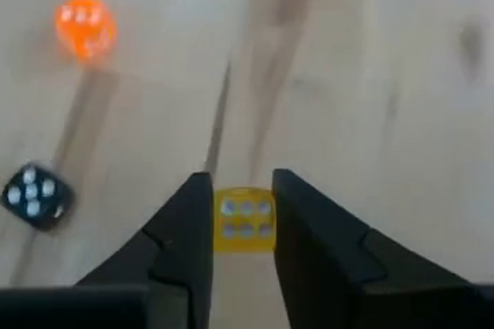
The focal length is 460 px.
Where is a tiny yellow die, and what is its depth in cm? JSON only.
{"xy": [247, 218], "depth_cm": 10.4}
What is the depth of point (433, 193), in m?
0.141
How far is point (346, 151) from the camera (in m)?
0.143
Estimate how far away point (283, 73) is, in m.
0.151
